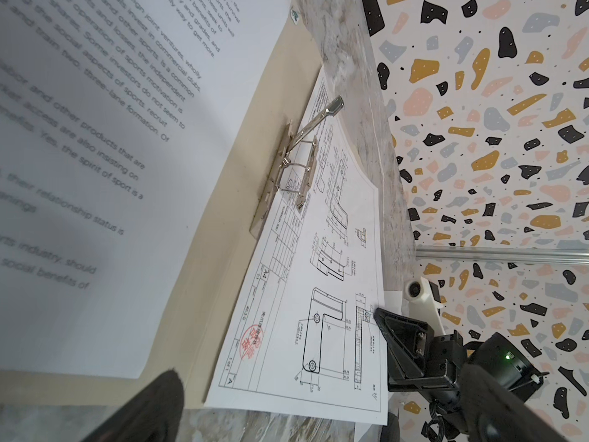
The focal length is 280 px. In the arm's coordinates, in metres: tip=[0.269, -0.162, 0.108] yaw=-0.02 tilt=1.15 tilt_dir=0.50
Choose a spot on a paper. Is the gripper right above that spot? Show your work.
Paper: pixel (301, 361)
Going straight down, the gripper lands at: (142, 339)
Gap right in the picture ≈ 0.136 m
Gap up in the picture ≈ -0.062 m
Picture right, in the arm's axes = (cos(yaw), sin(yaw)) = (cos(-0.02), sin(-0.02)) = (1.000, -0.020)
Picture up, in the arm's axes = (-sin(yaw), cos(yaw)) = (0.020, 1.000)
Move = gap right × picture right + gap up × picture up = 0.136 × (1.000, -0.020) + (-0.062) × (0.020, 1.000) = (0.135, -0.065) m
Target = tip + move = (0.269, -0.162) + (0.135, -0.065) = (0.404, -0.227) m
Distance to move = √(0.135² + (-0.065)²) = 0.150 m
Lined up (within 0.02 m)? 0.150 ≥ 0.02, so no
